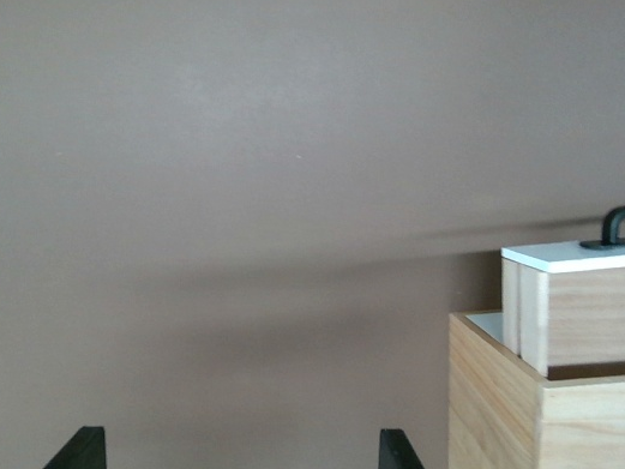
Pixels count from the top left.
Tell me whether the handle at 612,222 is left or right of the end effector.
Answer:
right
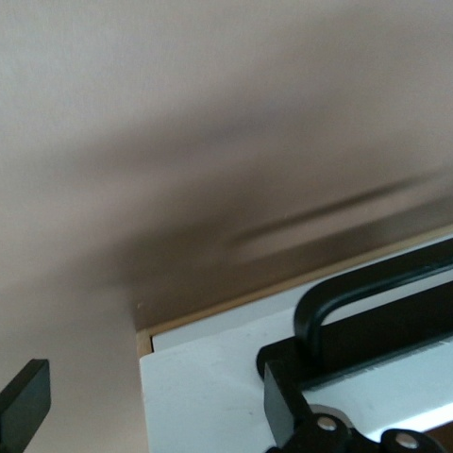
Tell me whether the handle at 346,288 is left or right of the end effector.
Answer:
right
